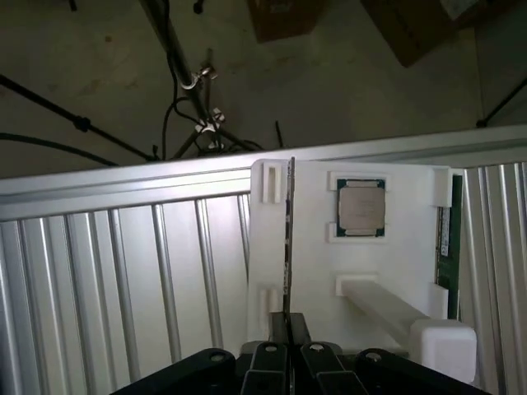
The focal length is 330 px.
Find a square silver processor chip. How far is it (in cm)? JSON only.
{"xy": [361, 206], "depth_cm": 28.8}
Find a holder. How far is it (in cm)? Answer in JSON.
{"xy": [313, 281], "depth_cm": 29.7}
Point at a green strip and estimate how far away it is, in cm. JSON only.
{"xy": [445, 239], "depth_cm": 29.6}
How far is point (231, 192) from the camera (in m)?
0.30
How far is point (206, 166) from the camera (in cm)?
29.8
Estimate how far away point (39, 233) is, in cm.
28.8
